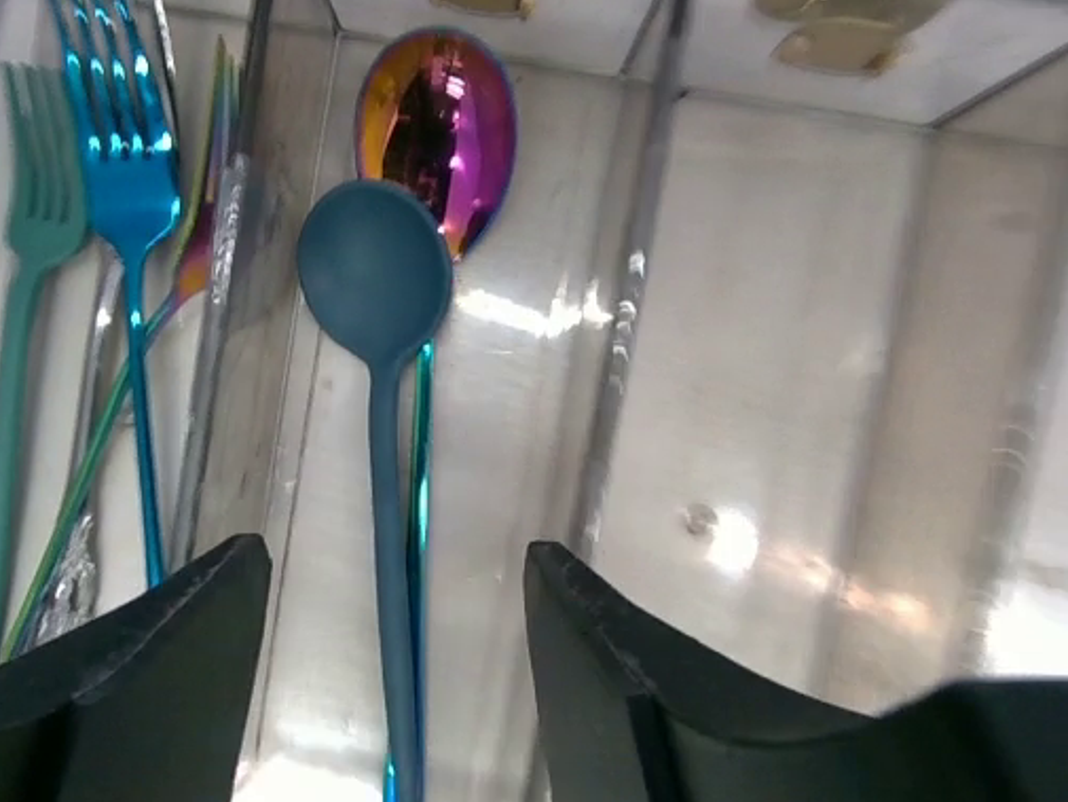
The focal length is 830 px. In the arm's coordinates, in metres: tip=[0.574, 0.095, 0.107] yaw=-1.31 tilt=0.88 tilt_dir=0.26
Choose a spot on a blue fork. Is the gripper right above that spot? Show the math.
Blue fork: pixel (127, 111)
Spot straight below the gripper: (403, 526)
Offset right in the image: about -0.069 m
Offset up in the image: about 0.103 m
Image right, in the arm's axes = (cos(yaw), sin(yaw)) = (cos(-1.31), sin(-1.31)) = (0.258, -0.966)
Image up, in the arm's axes = (-sin(yaw), cos(yaw)) = (0.966, 0.258)
Move = offset right * image right + offset up * image up = -0.069 * (0.258, -0.966) + 0.103 * (0.966, 0.258) = (0.082, 0.093) m
Target = tip + move = (0.574, 0.095) + (0.082, 0.093) = (0.656, 0.188) m
Distance to move = sqrt(0.082^2 + 0.093^2) = 0.124 m
Lined up (within 0.02 m)? 0.124 >= 0.02, so no
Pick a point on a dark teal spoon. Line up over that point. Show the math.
Dark teal spoon: pixel (377, 278)
Spot straight below the gripper: (403, 526)
Offset right in the image: about -0.007 m
Offset up in the image: about 0.063 m
Image right, in the arm's axes = (cos(yaw), sin(yaw)) = (cos(-1.31), sin(-1.31)) = (0.258, -0.966)
Image up, in the arm's axes = (-sin(yaw), cos(yaw)) = (0.966, 0.258)
Move = offset right * image right + offset up * image up = -0.007 * (0.258, -0.966) + 0.063 * (0.966, 0.258) = (0.059, 0.023) m
Target = tip + move = (0.574, 0.095) + (0.059, 0.023) = (0.633, 0.118) m
Distance to move = sqrt(0.059^2 + 0.023^2) = 0.063 m
Lined up before moving (within 0.02 m)? 0.063 >= 0.02, so no
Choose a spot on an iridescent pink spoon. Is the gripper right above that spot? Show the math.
Iridescent pink spoon: pixel (438, 123)
Spot straight below the gripper: (403, 526)
Offset right in the image: about 0.009 m
Offset up in the image: about 0.098 m
Image right, in the arm's axes = (cos(yaw), sin(yaw)) = (cos(-1.31), sin(-1.31)) = (0.258, -0.966)
Image up, in the arm's axes = (-sin(yaw), cos(yaw)) = (0.966, 0.258)
Move = offset right * image right + offset up * image up = 0.009 * (0.258, -0.966) + 0.098 * (0.966, 0.258) = (0.097, 0.017) m
Target = tip + move = (0.574, 0.095) + (0.097, 0.017) = (0.671, 0.112) m
Distance to move = sqrt(0.097^2 + 0.017^2) = 0.098 m
Lined up (within 0.02 m)? 0.098 >= 0.02, so no
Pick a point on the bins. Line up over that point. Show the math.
Bins: pixel (637, 324)
Spot straight below the gripper: (403, 526)
Offset right in the image: about 0.062 m
Offset up in the image: about 0.054 m
Image right, in the arm's axes = (cos(yaw), sin(yaw)) = (cos(-1.31), sin(-1.31)) = (0.258, -0.966)
Image up, in the arm's axes = (-sin(yaw), cos(yaw)) = (0.966, 0.258)
Move = offset right * image right + offset up * image up = 0.062 * (0.258, -0.966) + 0.054 * (0.966, 0.258) = (0.068, -0.046) m
Target = tip + move = (0.574, 0.095) + (0.068, -0.046) = (0.642, 0.049) m
Distance to move = sqrt(0.068^2 + (-0.046)^2) = 0.082 m
Lined up before moving (within 0.02 m)? 0.082 >= 0.02, so no
